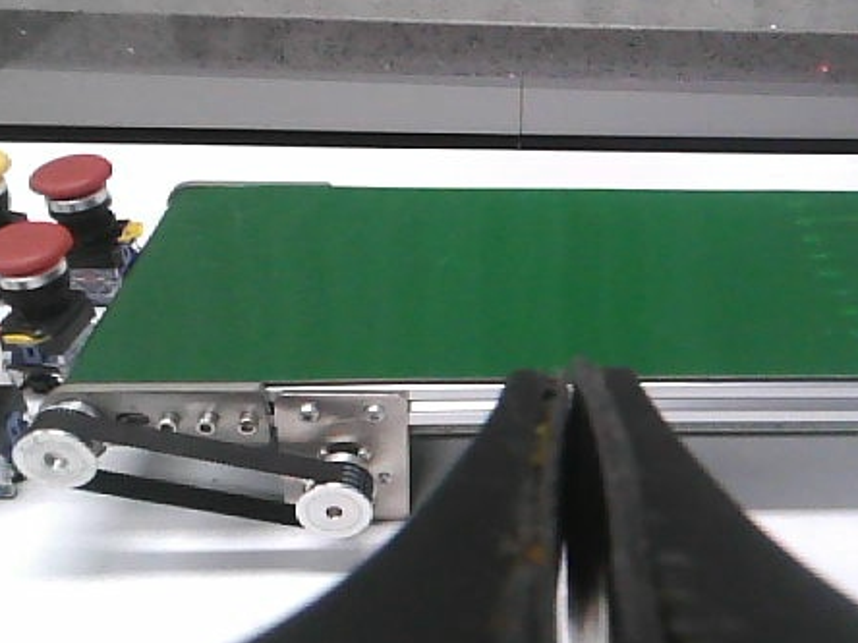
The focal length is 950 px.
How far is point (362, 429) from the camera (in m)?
0.366
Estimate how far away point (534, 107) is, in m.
0.667
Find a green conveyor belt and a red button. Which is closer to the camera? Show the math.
Green conveyor belt: pixel (261, 284), depth ~ 41.0 cm
Red button: pixel (80, 174), depth ~ 47.5 cm
Comparison: 41.0 < 47.5
Answer: green conveyor belt
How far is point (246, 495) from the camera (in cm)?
36.1
